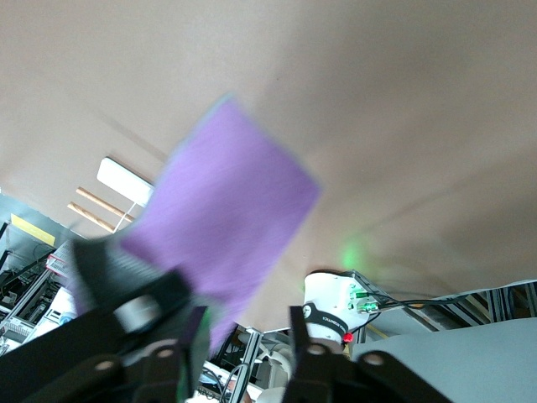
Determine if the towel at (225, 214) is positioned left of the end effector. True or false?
True

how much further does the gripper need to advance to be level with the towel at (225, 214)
0.094 m

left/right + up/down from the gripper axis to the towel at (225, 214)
Left 0.023 m, up 0.040 m

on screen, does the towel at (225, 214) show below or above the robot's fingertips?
Above

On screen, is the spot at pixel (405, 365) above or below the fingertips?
Below

